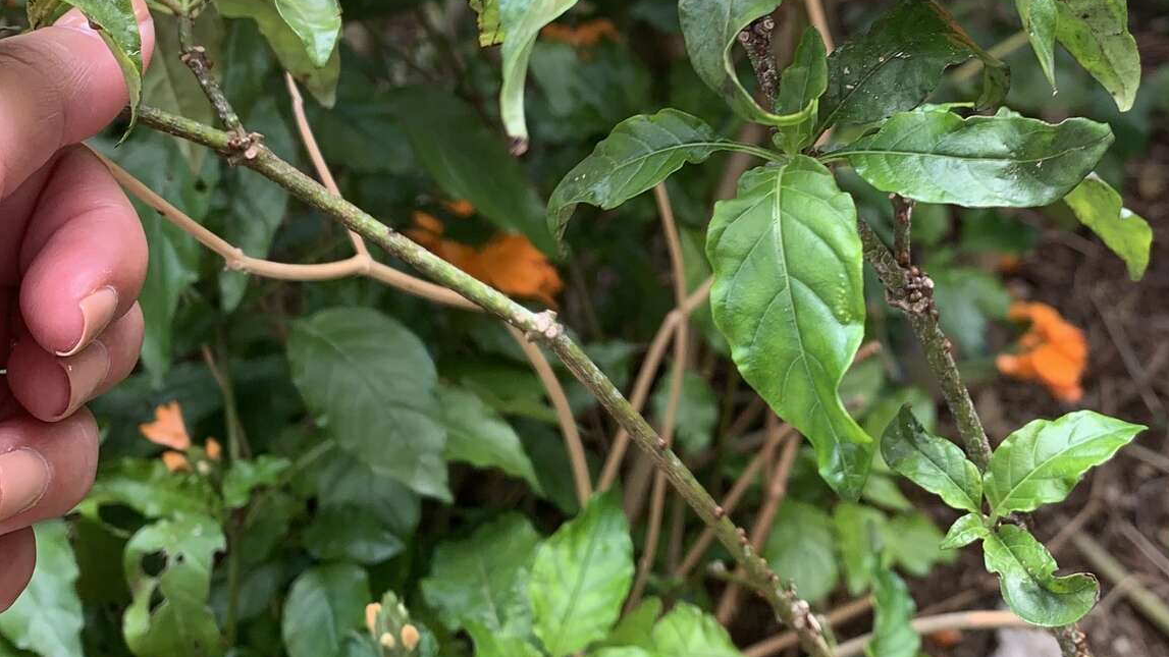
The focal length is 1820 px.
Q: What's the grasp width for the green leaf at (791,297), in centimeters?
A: about 3.9 centimeters
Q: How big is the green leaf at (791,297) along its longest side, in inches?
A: about 3.2 inches
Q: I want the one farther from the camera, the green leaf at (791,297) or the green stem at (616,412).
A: the green stem
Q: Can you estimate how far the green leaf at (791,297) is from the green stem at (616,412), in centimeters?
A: about 11.0 centimeters
